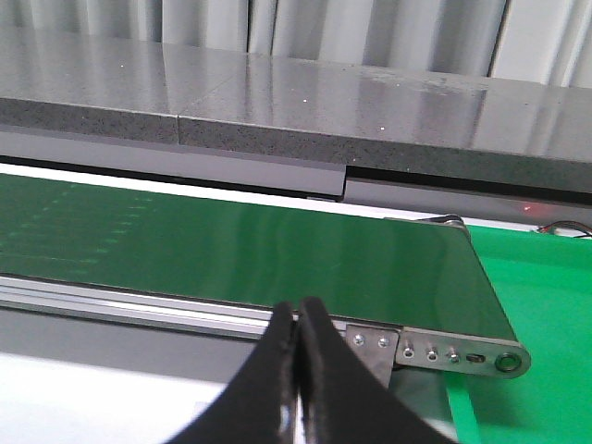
Input: What distance separates the green conveyor belt at (x=277, y=249) from the camera?
Output: 358mm.
Input: What distance separates point (x=281, y=335) from the camera?
Output: 93mm.
Input: What distance separates the green tray at (x=536, y=305) from the camera?
Output: 433mm.
Input: What distance separates point (x=474, y=309) from the camera?
Output: 309mm.
Input: What distance separates point (x=189, y=282) from the camera?
Output: 311mm.
